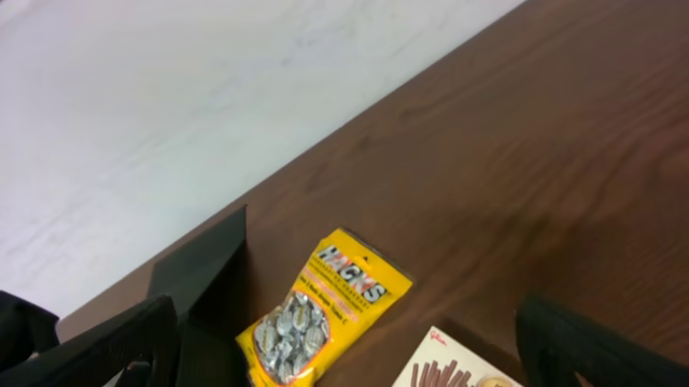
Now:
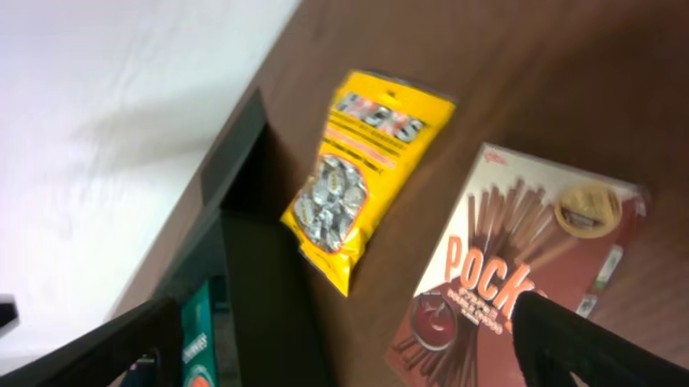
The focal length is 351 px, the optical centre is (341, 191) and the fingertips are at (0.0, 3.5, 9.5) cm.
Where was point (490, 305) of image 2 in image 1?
out of view
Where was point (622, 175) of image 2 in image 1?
[518, 378]
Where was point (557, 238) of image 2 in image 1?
out of view
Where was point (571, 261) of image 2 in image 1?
out of view
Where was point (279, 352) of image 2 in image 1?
out of view
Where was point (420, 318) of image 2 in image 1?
out of view
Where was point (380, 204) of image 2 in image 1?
[336, 350]
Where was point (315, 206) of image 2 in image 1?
[277, 336]
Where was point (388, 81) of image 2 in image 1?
[363, 246]
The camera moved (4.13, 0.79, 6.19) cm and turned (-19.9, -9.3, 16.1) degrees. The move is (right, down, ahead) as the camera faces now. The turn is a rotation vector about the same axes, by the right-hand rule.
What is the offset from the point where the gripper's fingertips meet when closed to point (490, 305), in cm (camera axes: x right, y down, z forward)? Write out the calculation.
Same point in image 1: out of view, so can't triangulate
Depth by eye ~ 17.8 cm
Right of the camera ~ 7.7 cm
Down from the camera ~ 5.9 cm
Offset = (right, down, depth) - fingertips = (7.7, 5.9, 17.8) - (0.0, 3.5, 9.5) = (7.7, 2.4, 8.3) cm
Would closing now pinch that exact spot? no
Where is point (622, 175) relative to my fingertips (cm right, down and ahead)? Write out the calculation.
Same point in image 1: (518, 378)
Lens distortion: small, but the point shifts too little to triangulate reliably
Depth by eye ~ 16.9 cm
Right of the camera ~ 13.8 cm
Down from the camera ~ -0.8 cm
Offset = (right, down, depth) - fingertips = (13.8, -0.8, 16.9) - (0.0, 3.5, 9.5) = (13.8, -4.3, 7.4) cm
Would closing now pinch that exact spot? no
